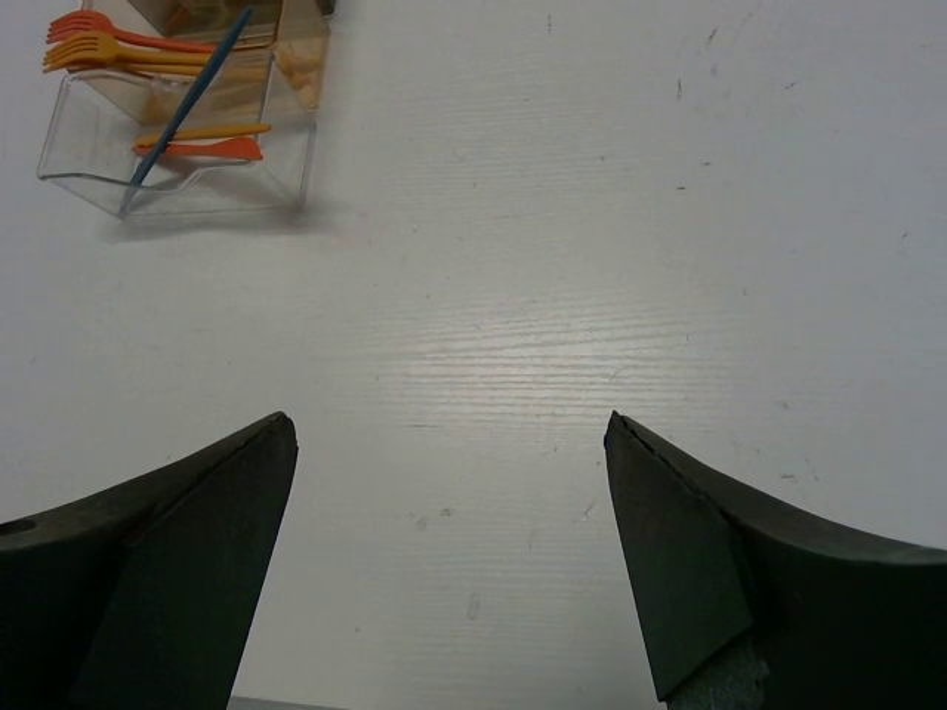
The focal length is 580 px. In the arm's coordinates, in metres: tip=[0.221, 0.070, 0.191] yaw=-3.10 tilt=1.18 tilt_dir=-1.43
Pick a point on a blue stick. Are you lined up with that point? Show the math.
Blue stick: pixel (215, 59)
Spot straight below the gripper: (536, 482)
Gap right in the picture ≈ -0.184 m
Gap up in the picture ≈ 0.252 m
Picture right, in the arm's axes = (cos(yaw), sin(yaw)) = (cos(-3.10), sin(-3.10)) = (-0.999, -0.042)
Picture up, in the arm's axes = (-sin(yaw), cos(yaw)) = (0.042, -0.999)
Move = gap right × picture right + gap up × picture up = -0.184 × (-0.999, -0.042) + 0.252 × (0.042, -0.999) = (0.194, -0.244) m
Goal = tip + move = (0.221, 0.070) + (0.194, -0.244) = (0.415, -0.174) m
Distance to move = √(0.194² + (-0.244)²) = 0.312 m
Lined up (within 0.02 m)? 0.312 ≥ 0.02, so no
